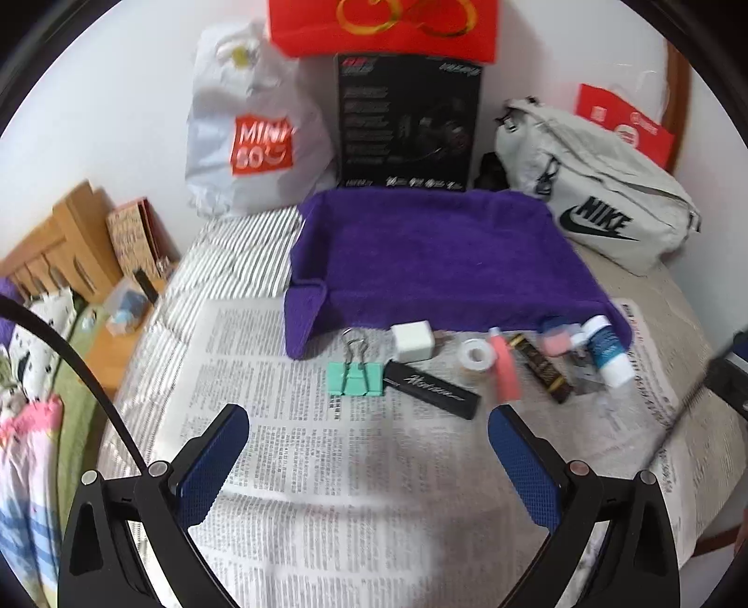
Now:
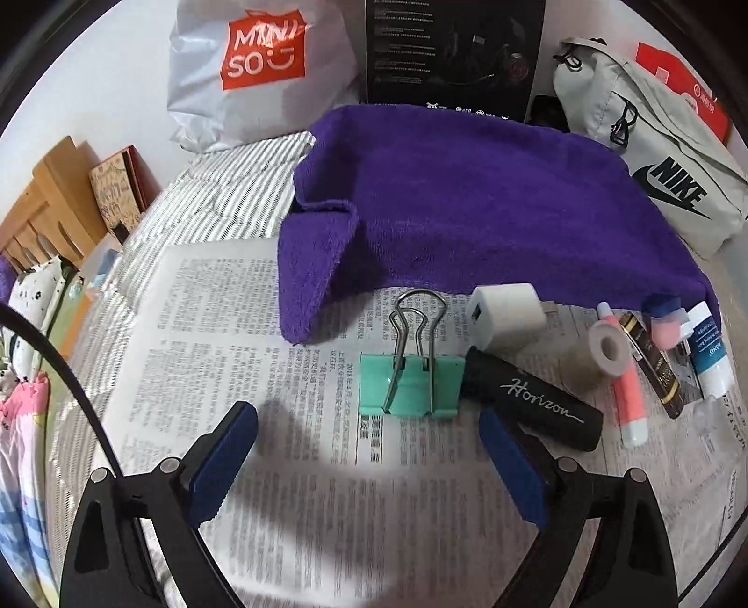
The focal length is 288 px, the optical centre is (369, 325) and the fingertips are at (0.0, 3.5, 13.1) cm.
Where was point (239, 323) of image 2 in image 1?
[261, 348]
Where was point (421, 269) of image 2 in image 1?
[367, 316]
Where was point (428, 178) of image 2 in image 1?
[382, 249]
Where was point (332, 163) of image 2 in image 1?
[315, 246]
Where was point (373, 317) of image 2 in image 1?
[338, 344]
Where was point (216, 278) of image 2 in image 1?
[243, 322]
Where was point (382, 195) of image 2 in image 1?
[348, 266]
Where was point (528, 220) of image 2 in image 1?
[449, 274]
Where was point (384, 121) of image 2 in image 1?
[353, 204]
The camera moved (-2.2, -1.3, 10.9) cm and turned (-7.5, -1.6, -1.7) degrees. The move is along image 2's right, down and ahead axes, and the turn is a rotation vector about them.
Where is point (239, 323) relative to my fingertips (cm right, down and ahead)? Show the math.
Same point in image 1: (261, 348)
Lens distortion: small
Without the rotation = (261, 348) rotated by (7.5, 1.6, 1.7) degrees = (270, 307)
Parallax in x = 270 - 239 = 31 px
Pixels from centre = 270 - 369 = -99 px
Depth = (focal length · move right - pixels from centre · move ahead) / parallax = (288 · (-2.2) - (-99) · 10.9) / 31 = (-633.6 - (-1079.1)) / 31 = 445.5 / 31 = 14.4 cm
Right of the camera ≈ -7.0 cm
Down from the camera ≈ -0.1 cm
From the fingertips = (right, down, depth) - fingertips = (-7.0, -0.1, 14.4) - (0.0, 3.5, 13.1) = (-7.0, -3.6, 1.3) cm
If I closed now, would that point be between the fingertips? no
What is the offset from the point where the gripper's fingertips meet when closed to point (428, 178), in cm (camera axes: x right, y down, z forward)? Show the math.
Same point in image 1: (382, 249)
Lens distortion: too large to triangulate
Depth ≈ 20.0 cm
Right of the camera ≈ 4.6 cm
Down from the camera ≈ -11.4 cm
From the fingertips = (right, down, depth) - fingertips = (4.6, -11.4, 20.0) - (0.0, 3.5, 13.1) = (4.6, -14.9, 6.9) cm
If I closed now, would that point be between the fingertips? no
